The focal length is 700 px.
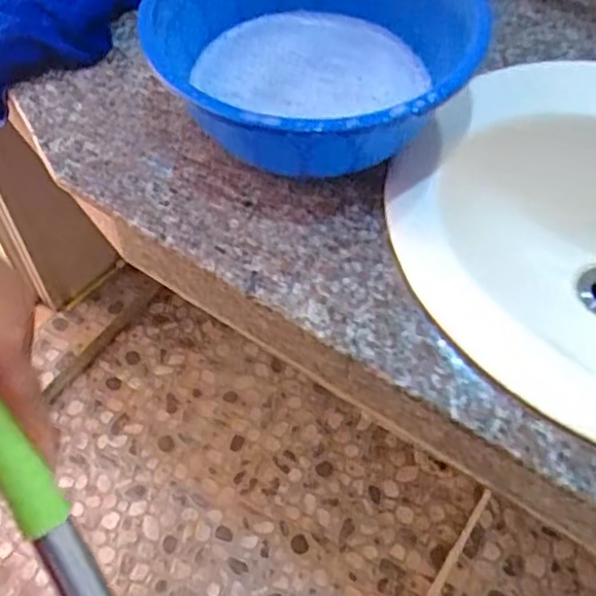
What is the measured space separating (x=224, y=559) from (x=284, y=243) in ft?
2.374

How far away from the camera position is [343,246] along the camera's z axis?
60.9 centimetres

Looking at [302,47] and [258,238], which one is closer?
[258,238]

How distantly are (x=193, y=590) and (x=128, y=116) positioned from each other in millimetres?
776

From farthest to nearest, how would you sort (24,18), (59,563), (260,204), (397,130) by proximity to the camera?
(24,18)
(260,204)
(397,130)
(59,563)

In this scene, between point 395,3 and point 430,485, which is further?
point 430,485

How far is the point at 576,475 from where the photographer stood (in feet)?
1.671

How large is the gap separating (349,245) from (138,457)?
2.498 feet

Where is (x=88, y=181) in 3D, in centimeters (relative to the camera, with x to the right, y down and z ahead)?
(-19.6, -10.9, 64.4)

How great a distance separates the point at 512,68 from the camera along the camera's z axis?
2.397 ft

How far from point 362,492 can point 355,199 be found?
0.712m

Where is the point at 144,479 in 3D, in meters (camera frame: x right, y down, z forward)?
(-0.261, 0.307, 1.206)

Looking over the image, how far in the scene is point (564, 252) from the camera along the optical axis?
74.1 centimetres

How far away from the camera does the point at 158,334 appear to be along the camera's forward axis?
133.6cm

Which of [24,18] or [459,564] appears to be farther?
[459,564]

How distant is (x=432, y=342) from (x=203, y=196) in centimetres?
24.4

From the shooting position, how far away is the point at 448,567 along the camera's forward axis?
1.025 meters

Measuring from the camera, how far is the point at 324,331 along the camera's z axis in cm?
56.7

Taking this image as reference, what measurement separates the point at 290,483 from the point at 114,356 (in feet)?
1.294

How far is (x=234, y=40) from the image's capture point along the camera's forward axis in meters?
0.708

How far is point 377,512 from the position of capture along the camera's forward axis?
3.930 ft

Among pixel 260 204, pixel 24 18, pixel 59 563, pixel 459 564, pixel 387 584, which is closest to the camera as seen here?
pixel 59 563

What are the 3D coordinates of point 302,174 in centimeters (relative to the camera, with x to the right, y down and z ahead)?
(0.4, -10.9, 61.0)
